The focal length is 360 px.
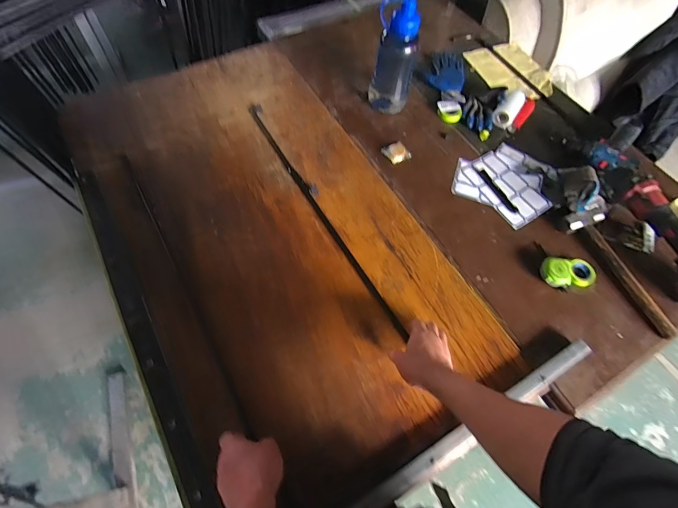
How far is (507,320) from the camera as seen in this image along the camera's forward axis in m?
0.738

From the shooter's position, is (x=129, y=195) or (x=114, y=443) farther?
(x=114, y=443)

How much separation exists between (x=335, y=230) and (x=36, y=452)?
132.8 centimetres

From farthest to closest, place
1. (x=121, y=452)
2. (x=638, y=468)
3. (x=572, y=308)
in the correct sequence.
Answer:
(x=121, y=452) > (x=572, y=308) > (x=638, y=468)

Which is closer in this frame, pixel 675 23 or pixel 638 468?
pixel 638 468

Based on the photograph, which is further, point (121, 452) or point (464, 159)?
point (121, 452)

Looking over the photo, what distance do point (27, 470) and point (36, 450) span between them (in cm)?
6.1

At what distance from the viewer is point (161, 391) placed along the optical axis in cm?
63.7

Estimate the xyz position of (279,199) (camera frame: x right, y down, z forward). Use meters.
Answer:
(-0.142, -0.130, 0.856)

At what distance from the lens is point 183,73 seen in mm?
1060

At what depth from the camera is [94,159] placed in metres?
0.874

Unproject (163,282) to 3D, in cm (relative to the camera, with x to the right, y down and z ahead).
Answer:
(-35.9, 5.8, 73.5)

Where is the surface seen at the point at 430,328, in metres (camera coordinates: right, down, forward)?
(0.169, 0.136, 0.659)

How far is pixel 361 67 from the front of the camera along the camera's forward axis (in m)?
1.074

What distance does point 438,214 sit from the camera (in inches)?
33.37

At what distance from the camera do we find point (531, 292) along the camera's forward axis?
775mm

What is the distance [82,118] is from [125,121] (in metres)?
0.111

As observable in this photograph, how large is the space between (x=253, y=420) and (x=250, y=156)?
616 mm

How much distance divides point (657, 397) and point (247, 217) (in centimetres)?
170.6

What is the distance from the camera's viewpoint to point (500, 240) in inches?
33.08

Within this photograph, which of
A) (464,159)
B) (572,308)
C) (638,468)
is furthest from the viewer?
(464,159)

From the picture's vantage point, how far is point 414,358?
0.583 meters

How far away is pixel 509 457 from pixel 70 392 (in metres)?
1.509
